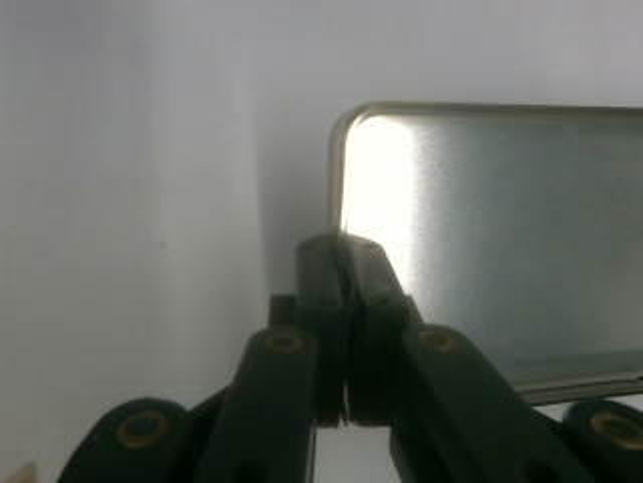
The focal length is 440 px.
Input: Point to the case.
Output: 523,242
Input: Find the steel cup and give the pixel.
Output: not in this picture
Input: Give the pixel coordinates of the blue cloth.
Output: can't see any blue cloth
